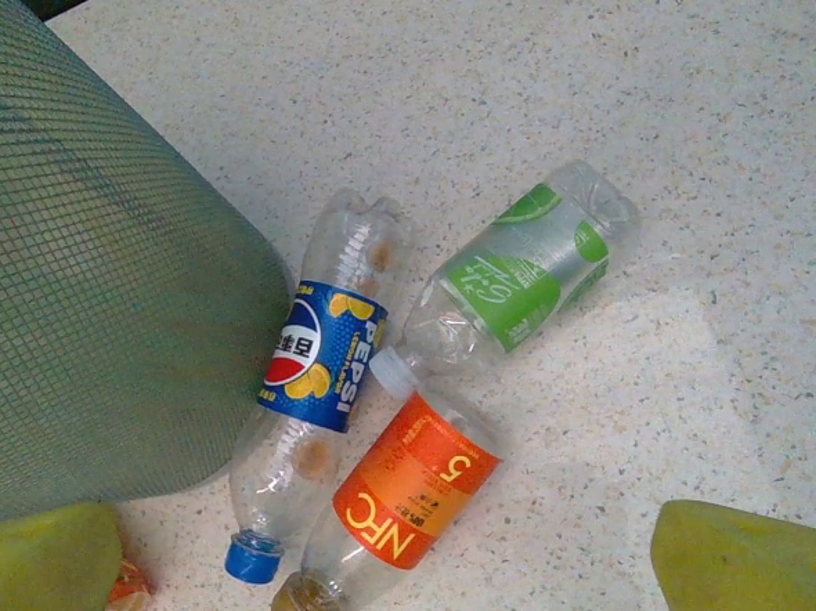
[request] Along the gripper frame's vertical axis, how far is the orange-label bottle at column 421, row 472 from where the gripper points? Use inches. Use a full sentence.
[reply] For the arm to point straight at the orange-label bottle at column 421, row 472, its up/down shift in gripper coordinates is 4 in down.
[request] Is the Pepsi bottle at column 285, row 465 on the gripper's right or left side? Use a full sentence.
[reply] To grasp the Pepsi bottle at column 285, row 465, the jaws have to slide left.
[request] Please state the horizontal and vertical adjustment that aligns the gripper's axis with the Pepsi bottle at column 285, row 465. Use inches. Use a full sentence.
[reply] To center the Pepsi bottle at column 285, row 465 on the tool axis, the gripper moves 2 in left and 5 in down.
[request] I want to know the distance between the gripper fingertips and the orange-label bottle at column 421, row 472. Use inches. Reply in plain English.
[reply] Straight-line range from the fingertips to the orange-label bottle at column 421, row 472: 7 in.
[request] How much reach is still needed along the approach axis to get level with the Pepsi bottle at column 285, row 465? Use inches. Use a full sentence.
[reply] For the fingertips to be even with the Pepsi bottle at column 285, row 465, the arm must advance 7 in.
